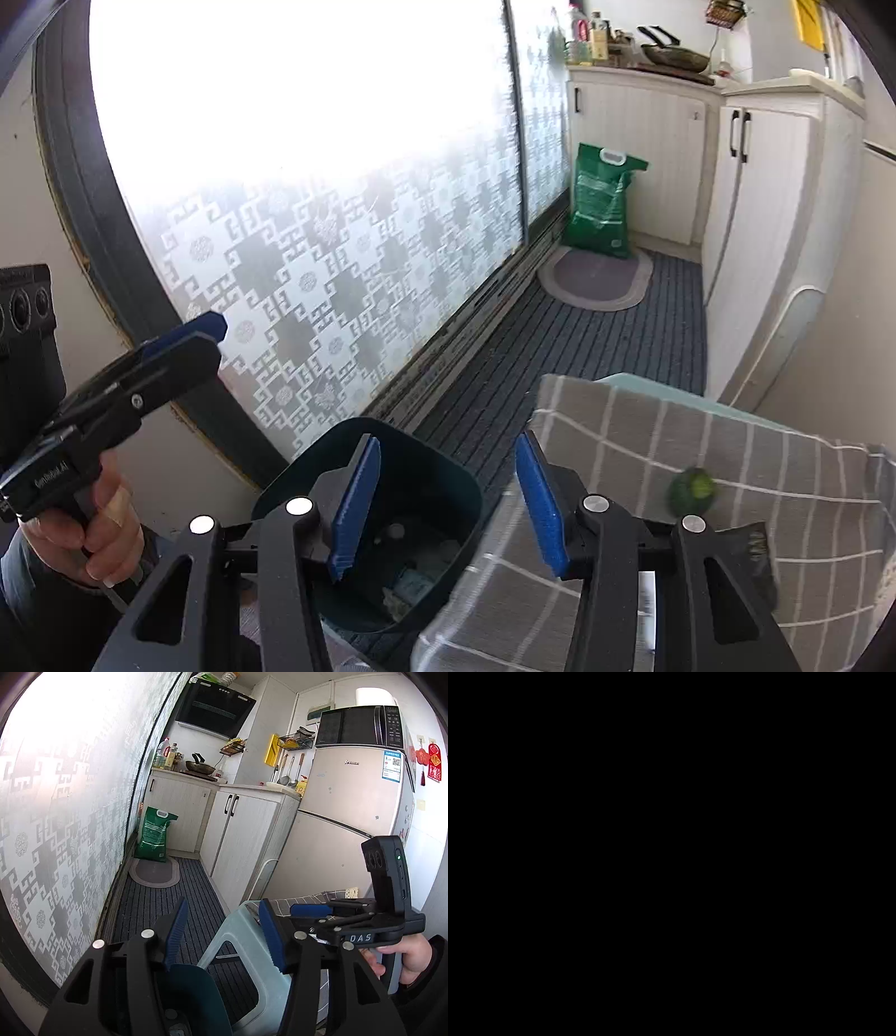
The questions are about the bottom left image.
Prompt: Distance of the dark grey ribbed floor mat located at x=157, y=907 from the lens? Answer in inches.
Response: 33.2 in, roughly.

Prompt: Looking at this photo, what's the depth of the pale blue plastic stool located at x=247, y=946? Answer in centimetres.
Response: 27.7 cm, roughly.

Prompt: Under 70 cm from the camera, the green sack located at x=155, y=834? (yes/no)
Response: no

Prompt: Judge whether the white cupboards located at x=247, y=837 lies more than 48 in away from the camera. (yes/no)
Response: no

